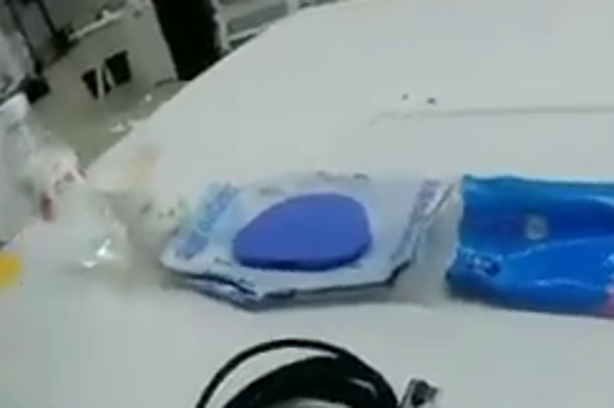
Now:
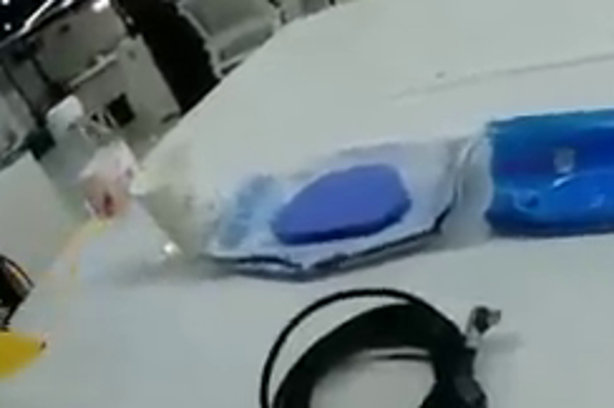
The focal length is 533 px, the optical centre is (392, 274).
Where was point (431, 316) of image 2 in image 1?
[369, 377]
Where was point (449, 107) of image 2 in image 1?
[433, 139]
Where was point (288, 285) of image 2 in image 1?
[236, 311]
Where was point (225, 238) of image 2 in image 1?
[182, 248]
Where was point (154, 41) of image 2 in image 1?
[161, 6]
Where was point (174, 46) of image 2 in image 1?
[180, 14]
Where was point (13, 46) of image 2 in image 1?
out of view
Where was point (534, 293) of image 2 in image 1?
[482, 368]
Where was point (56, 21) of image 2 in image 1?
out of view
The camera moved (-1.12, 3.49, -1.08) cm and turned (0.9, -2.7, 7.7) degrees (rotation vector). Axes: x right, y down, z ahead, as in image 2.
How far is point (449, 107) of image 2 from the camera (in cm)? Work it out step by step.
In image 1: (433, 139)
Lens distortion: too large to triangulate
Depth by eye ≈ 46.7 cm
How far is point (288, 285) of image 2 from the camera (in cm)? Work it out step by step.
In image 1: (236, 311)
Lens distortion: small
With the camera's turn undone = (236, 311) rotated by (-0.9, 2.7, -7.7) degrees = (269, 338)
Shift in y = 338 - 285 = 53 px
Pixels from centre = 338 - 274 = 64 px
Depth = (focal length * move down - pixels from centre * move ahead) / shift = (533 * 3.49 - 64 * (-1.08)) / 53 = (1860.17 - (-69.12)) / 53 = 1929.29 / 53 = 36.4 cm
